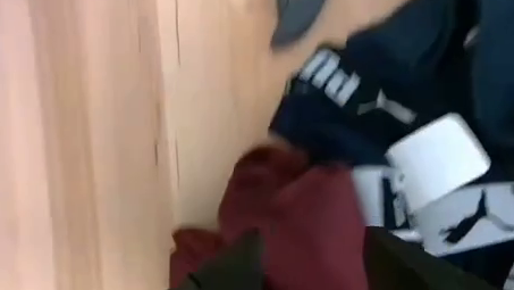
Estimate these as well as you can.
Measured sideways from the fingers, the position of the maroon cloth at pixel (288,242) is 10 millimeters to the left.
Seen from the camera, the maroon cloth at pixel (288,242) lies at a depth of 138 millimeters.
